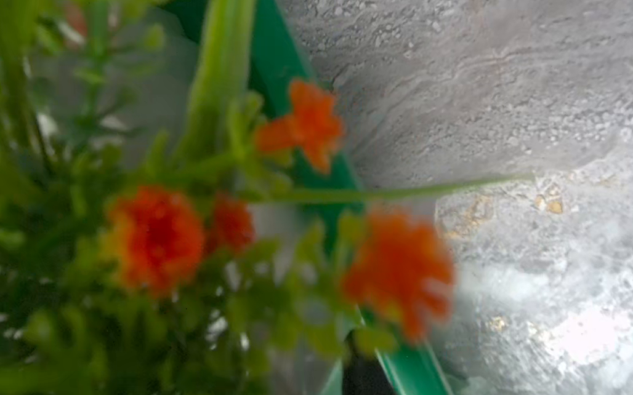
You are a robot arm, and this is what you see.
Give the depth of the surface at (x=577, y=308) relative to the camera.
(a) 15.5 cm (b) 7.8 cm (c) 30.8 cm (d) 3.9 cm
(a)

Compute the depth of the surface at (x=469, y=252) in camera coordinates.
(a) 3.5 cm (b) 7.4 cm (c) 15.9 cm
(c)

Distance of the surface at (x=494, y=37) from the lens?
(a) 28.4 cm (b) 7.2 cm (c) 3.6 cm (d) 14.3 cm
(d)

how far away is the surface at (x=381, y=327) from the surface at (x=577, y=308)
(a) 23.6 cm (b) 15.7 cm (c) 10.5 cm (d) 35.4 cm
(c)

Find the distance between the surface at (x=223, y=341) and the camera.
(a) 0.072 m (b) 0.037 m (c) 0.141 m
(a)

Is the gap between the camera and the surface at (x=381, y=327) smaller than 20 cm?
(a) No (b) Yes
(b)

